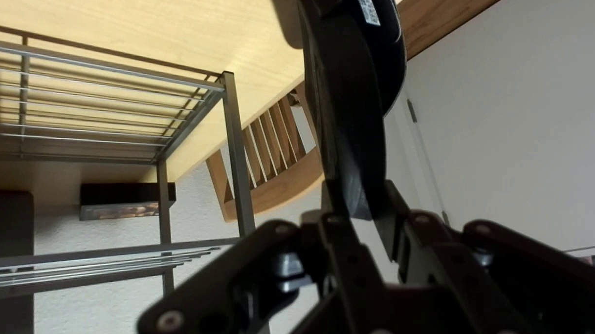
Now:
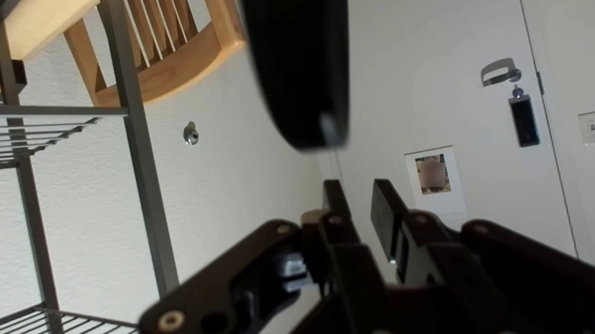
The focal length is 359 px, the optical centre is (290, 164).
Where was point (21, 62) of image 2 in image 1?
[173, 183]
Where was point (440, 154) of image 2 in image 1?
[592, 255]
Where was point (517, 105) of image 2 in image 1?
out of view
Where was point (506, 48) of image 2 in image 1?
out of view
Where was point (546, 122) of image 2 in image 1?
out of view
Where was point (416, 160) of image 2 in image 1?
hidden
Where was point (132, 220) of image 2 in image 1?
hidden
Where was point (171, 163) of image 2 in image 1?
hidden
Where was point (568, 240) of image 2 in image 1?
out of view
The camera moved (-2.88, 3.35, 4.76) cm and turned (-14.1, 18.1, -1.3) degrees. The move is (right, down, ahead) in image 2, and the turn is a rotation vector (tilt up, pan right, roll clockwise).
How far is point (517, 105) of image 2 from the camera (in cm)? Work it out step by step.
Same point in image 1: out of view, so can't triangulate
Depth ≈ 189.5 cm
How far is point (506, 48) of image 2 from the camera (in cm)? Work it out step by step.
Same point in image 1: out of view, so can't triangulate
Depth ≈ 185.5 cm
